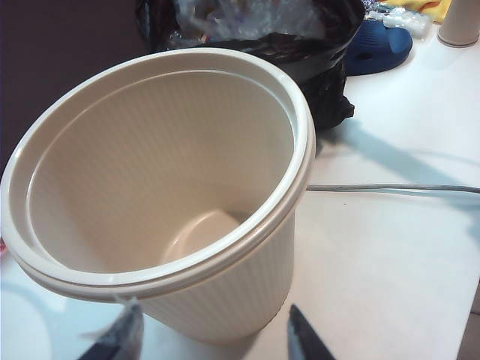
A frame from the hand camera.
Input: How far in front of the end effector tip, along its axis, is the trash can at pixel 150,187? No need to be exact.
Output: roughly 30 cm
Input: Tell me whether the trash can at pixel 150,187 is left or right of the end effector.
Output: left
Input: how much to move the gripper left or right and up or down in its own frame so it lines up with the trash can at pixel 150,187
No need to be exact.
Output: 11 cm to the left / 13 cm down
